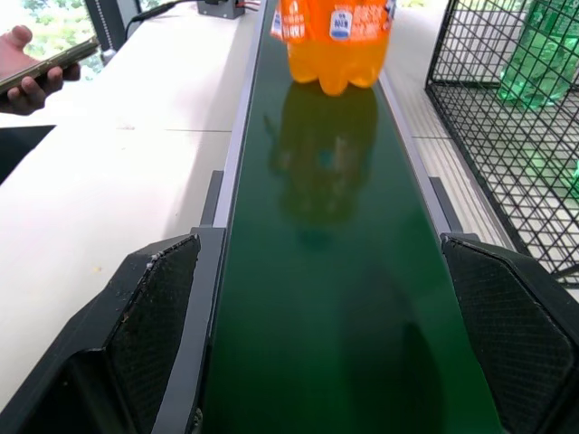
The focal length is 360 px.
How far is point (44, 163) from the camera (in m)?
0.28
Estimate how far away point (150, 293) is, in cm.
6.9
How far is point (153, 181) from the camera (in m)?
0.27
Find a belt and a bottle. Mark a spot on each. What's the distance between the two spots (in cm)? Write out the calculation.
Belt: pixel (335, 272), depth: about 12.8 cm
Bottle: pixel (335, 42), depth: about 20.7 cm
Difference across the image: about 12.3 cm
Depth difference = 20.7 - 12.8 = 7.9 cm
Total distance = sqrt(difference across the image^2 + depth difference^2) = sqrt(12.3^2 + 7.9^2) = 14.6 cm
